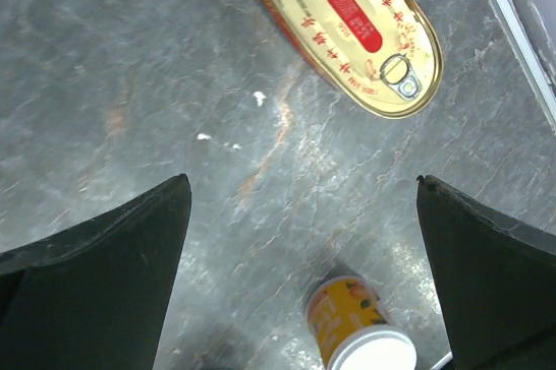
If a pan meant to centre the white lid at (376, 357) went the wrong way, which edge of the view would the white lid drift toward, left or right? right
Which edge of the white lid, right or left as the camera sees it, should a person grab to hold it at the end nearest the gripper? left
